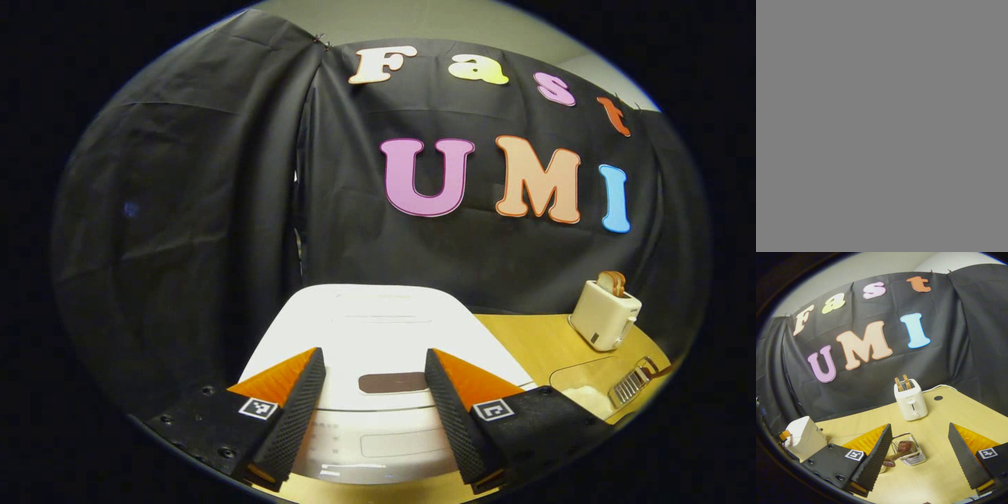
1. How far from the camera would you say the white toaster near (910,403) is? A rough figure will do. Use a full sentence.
From the viewpoint of this photo, the white toaster near (910,403) is 47 centimetres away.
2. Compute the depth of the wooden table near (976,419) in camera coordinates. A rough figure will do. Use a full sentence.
The range from the camera to the wooden table near (976,419) is 32 centimetres.
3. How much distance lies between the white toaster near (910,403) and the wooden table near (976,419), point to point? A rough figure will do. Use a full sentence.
From the white toaster near (910,403) to the wooden table near (976,419) it is 32 centimetres.
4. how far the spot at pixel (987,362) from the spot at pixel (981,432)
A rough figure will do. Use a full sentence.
Between the spot at pixel (987,362) and the spot at pixel (981,432), the distance is 66 centimetres.
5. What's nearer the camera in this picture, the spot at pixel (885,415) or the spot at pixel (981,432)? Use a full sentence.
Of the spot at pixel (885,415) and the spot at pixel (981,432), nearest the camera position is the spot at pixel (981,432).
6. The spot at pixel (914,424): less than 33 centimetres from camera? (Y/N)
N
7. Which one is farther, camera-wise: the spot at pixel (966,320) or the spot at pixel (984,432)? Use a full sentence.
Looking at the spot at pixel (966,320) and the spot at pixel (984,432), the one further back is the spot at pixel (966,320).
